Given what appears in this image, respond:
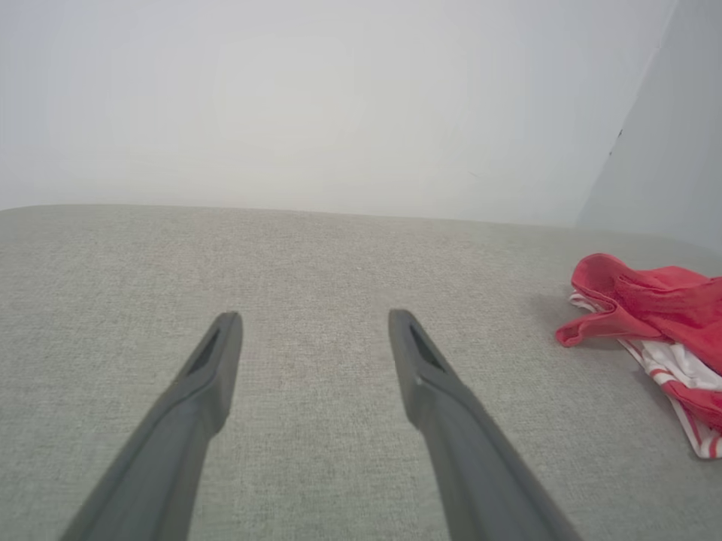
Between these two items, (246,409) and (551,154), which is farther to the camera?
(551,154)

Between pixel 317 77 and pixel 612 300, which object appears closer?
pixel 612 300

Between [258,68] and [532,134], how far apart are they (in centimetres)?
47.2

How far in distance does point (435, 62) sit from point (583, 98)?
0.283m

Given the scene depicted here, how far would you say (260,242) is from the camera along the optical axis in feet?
1.216

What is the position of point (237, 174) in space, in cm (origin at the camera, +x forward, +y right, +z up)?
(58.8, -20.1, 15.6)

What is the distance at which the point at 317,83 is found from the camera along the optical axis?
21.68 inches

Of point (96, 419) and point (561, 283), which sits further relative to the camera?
point (561, 283)

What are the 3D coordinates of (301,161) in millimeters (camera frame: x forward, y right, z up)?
(603, -97, 178)

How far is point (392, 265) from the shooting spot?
0.362 meters

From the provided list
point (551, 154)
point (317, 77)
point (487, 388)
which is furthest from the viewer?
point (551, 154)

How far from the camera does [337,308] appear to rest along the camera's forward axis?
29.3 cm

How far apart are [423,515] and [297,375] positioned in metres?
0.105

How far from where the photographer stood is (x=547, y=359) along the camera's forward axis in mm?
284

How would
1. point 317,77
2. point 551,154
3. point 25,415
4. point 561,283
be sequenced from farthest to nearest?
point 551,154 > point 317,77 > point 561,283 > point 25,415

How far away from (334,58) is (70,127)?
1.306 feet

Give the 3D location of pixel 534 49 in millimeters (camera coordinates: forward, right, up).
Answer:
(604, 268, 345)

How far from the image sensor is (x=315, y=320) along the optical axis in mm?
277

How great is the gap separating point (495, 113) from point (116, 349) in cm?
64.6

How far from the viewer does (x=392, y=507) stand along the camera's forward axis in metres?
0.181

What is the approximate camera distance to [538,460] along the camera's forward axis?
0.217 meters

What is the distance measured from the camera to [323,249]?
0.370m

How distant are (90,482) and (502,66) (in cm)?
70.8
